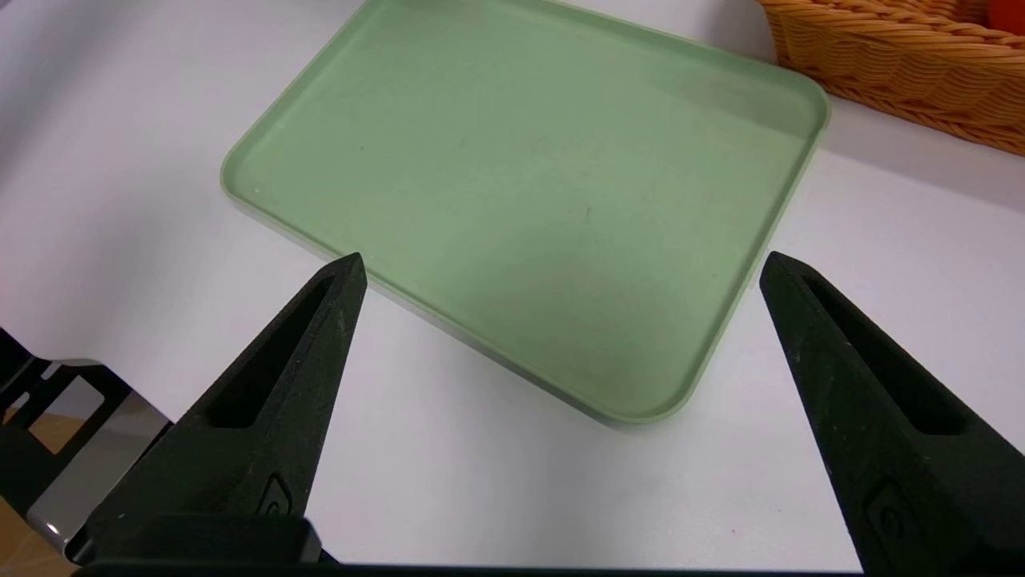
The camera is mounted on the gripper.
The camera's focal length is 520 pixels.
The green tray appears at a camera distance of 35.1 cm.
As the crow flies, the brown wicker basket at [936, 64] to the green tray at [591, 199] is 20.2 cm.
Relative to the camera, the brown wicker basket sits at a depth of 28.1 cm.
